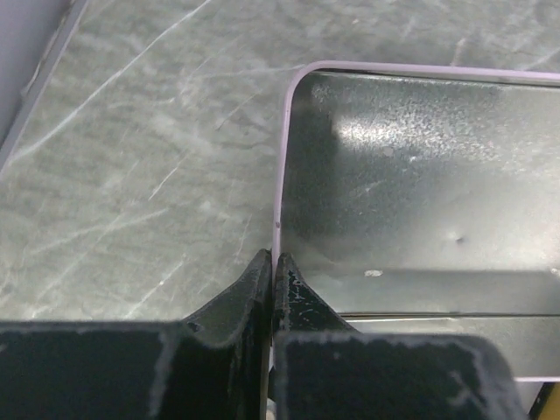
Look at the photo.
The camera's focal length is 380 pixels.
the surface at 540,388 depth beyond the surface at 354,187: 0.15 m
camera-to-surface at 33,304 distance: 0.26 m
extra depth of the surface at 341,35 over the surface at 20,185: 0.05 m
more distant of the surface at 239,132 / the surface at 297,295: The surface at 239,132
